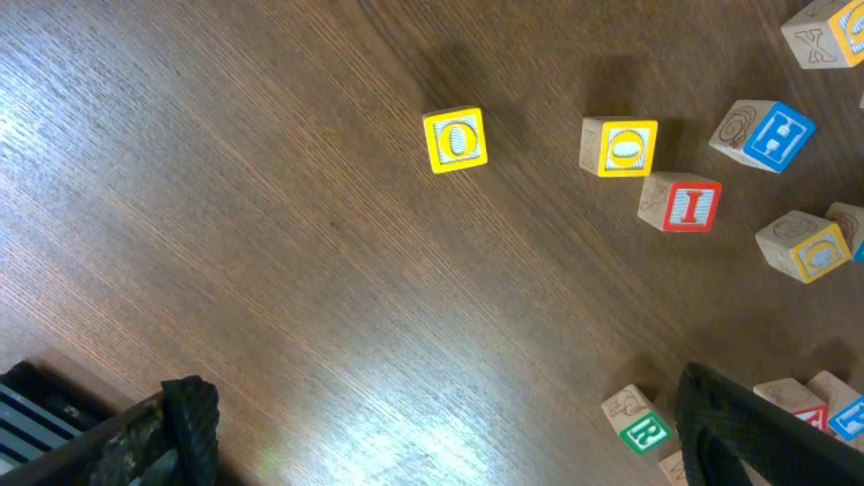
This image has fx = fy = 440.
> Trimming a strip off just one side edge, which side, right or left, would you crop to cut out the yellow-faced wooden cube at pixel x=618, y=139 but keep the yellow cube at pixel x=451, y=126? Format: JSON
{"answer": "right"}
> Rotate the picture so its right edge becomes the top. Is the yellow-faced wooden cube at pixel x=618, y=139 now below or above the yellow cube at pixel x=451, y=126? Format: JSON
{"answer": "above"}
